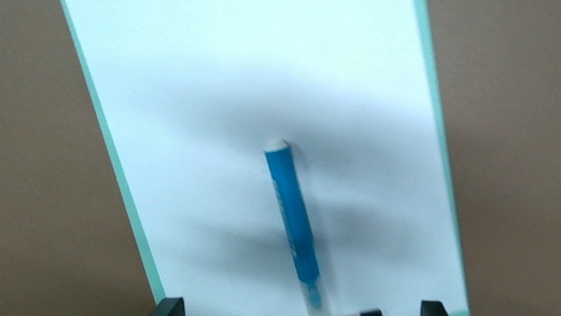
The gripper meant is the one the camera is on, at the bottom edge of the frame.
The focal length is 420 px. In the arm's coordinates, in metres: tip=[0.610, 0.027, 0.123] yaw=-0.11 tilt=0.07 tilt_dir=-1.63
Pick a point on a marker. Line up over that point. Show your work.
Marker: pixel (294, 224)
Where the gripper would land: (315, 214)
Error right in the picture ≈ -0.013 m
Error up in the picture ≈ -0.002 m
Picture right, in the arm's axes = (cos(yaw), sin(yaw)) = (cos(-0.11), sin(-0.11)) = (0.994, -0.110)
Picture up, in the arm's axes = (-sin(yaw), cos(yaw)) = (0.110, 0.994)
Move = error right × picture right + error up × picture up = -0.013 × (0.994, -0.110) + (-0.002) × (0.110, 0.994) = (-0.013, -0.001) m
New position = tip + move = (0.610, 0.027) + (-0.013, -0.001) = (0.597, 0.026) m
Distance to move = √((-0.013)² + (-0.001)²) = 0.013 m
Lined up to begin with (within 0.02 m)? 0.013 < 0.02, so yes
